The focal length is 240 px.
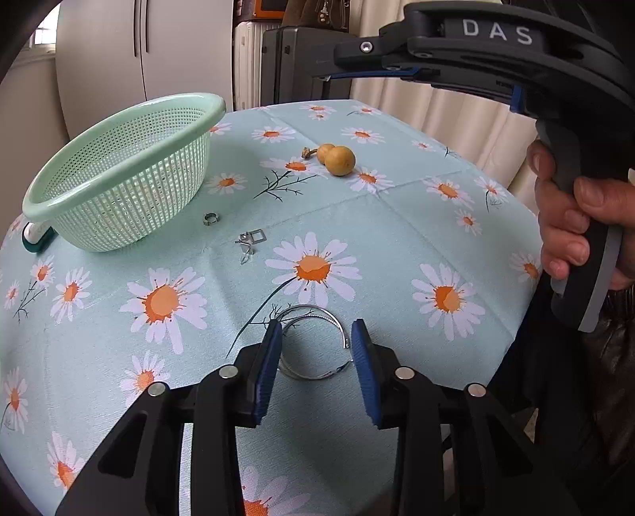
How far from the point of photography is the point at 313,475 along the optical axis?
87 millimetres

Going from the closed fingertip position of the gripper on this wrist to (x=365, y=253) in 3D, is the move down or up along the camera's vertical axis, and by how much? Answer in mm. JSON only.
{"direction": "up", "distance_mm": 45}

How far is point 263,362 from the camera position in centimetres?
8.4

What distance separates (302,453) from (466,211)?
0.268 m

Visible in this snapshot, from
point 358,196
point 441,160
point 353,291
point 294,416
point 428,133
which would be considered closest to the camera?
point 294,416

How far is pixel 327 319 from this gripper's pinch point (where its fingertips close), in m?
0.013

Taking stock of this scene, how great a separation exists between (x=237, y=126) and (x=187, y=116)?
0.414 ft

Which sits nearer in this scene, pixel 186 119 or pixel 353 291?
pixel 353 291

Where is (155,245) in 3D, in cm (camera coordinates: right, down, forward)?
(-12.8, -1.6, 16.1)

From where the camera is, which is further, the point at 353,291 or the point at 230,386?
the point at 353,291

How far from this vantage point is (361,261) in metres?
0.172

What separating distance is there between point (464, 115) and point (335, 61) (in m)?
0.878

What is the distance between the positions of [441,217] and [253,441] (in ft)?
0.784

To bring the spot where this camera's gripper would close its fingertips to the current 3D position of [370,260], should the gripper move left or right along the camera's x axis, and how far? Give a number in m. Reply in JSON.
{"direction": "right", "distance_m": 0.037}

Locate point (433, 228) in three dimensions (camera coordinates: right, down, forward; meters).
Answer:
(0.105, -0.035, 0.206)

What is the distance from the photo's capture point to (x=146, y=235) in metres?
0.166

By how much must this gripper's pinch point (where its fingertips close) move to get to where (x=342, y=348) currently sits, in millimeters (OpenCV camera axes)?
(13, 11, 1)

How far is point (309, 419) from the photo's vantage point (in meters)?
0.106

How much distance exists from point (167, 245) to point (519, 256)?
13.31 inches

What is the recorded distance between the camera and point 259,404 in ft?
0.220

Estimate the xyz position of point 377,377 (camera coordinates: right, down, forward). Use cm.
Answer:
(1.9, 3.7, 7.4)

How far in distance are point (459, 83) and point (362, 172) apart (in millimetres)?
168

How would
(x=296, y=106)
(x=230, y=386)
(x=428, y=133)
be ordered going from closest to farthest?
(x=230, y=386)
(x=296, y=106)
(x=428, y=133)

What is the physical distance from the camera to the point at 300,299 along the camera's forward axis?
149mm

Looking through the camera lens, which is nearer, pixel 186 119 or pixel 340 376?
pixel 340 376

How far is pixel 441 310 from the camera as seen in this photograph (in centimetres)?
15.2

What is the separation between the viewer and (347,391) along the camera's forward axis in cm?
11.7
